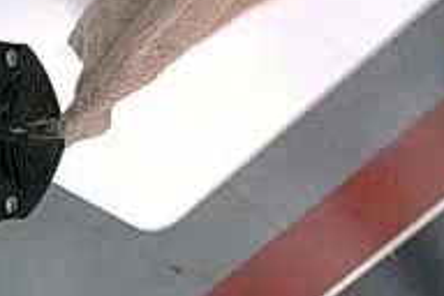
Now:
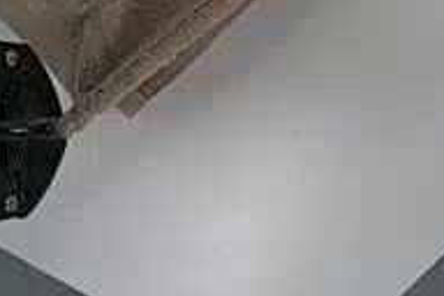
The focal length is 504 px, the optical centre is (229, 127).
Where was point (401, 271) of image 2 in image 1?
[231, 163]
